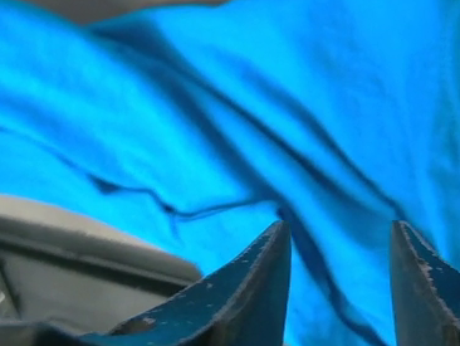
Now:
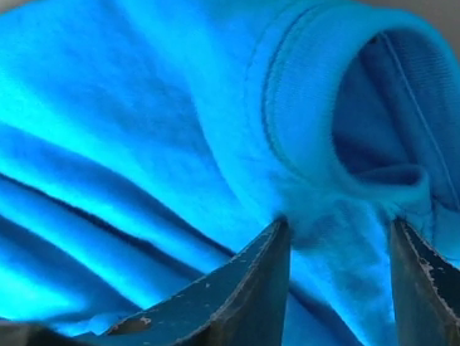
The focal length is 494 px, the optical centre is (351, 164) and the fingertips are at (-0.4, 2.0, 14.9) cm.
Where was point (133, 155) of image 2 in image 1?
[322, 93]
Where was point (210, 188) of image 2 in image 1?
[369, 121]
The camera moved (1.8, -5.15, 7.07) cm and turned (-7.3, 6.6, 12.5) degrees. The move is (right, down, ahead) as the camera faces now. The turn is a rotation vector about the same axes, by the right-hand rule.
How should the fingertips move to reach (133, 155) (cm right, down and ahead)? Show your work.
Match in image 1: (322, 93)
Lens distortion: small
Without the rotation = (322, 93) rotated by (7.3, -6.6, -12.5) degrees = (241, 41)
Disparity in y = 41 - 155 = -114 px
Pixels from centre = 41 - 164 = -123 px
Depth = (focal length · move down - pixels from centre · move ahead) / disparity = (494 · (-5.15) - (-123) · 7.07) / (-114) = (-2544.1 - (-869.61)) / (-114) = -1674.49 / (-114) = 14.7 cm
Right of the camera = (x - centre x) · depth / focal length = (133 - 351) · 14.7 / 494 = -6.5 cm
Down from the camera = (y - centre y) · depth / focal length = (155 - 164) · 14.7 / 494 = -0.3 cm
Offset = (right, down, depth) - fingertips = (-6.5, -0.3, 14.7) - (-0.4, 2.0, 14.9) = (-6.1, -2.3, -0.2) cm
Between the fingers? no
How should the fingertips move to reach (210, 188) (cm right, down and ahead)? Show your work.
Match in image 1: (369, 121)
Lens distortion: small
Without the rotation = (369, 121) rotated by (7.3, -6.6, -12.5) degrees = (295, 60)
Disparity in y = 60 - 188 = -128 px
Pixels from centre = 60 - 164 = -104 px
Depth = (focal length · move down - pixels from centre · move ahead) / disparity = (494 · (-5.15) - (-104) · 7.07) / (-128) = (-2544.1 - (-735.28)) / (-128) = -1808.82 / (-128) = 14.1 cm
Right of the camera = (x - centre x) · depth / focal length = (210 - 351) · 14.1 / 494 = -4.0 cm
Down from the camera = (y - centre y) · depth / focal length = (188 - 164) · 14.1 / 494 = 0.7 cm
Offset = (right, down, depth) - fingertips = (-4.0, 0.7, 14.1) - (-0.4, 2.0, 14.9) = (-3.6, -1.3, -0.8) cm
Between the fingers? maybe
